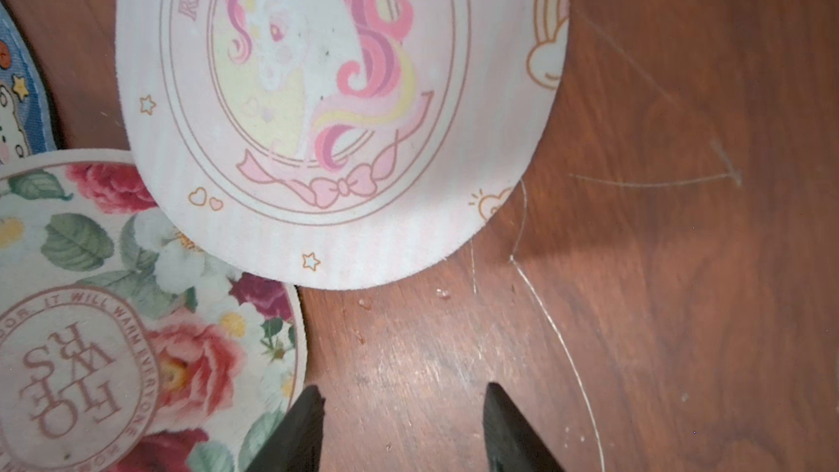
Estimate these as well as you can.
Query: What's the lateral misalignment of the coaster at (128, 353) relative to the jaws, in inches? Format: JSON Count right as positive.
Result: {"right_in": -4.9}
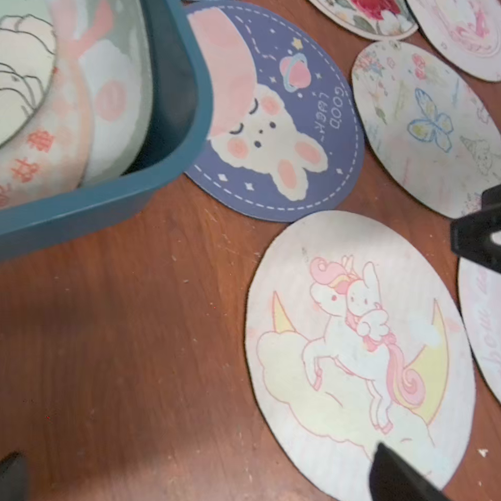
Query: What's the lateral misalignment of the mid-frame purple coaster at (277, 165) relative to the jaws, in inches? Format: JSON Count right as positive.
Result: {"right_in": 2.1}
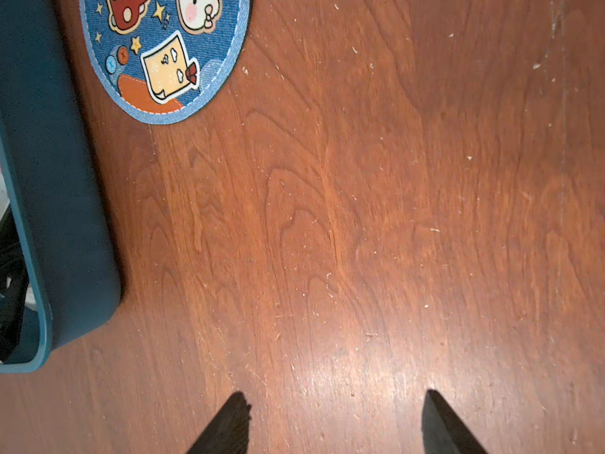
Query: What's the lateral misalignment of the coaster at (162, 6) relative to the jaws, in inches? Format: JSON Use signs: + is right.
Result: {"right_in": -5.1}
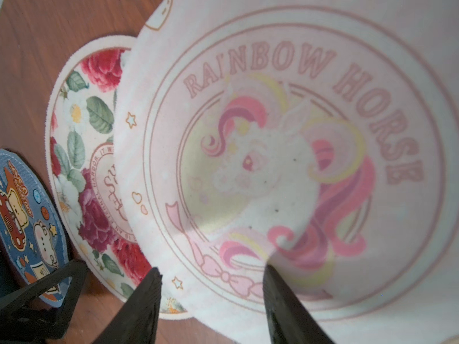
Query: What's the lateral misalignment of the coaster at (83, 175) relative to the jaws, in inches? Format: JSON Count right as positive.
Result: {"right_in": -4.0}
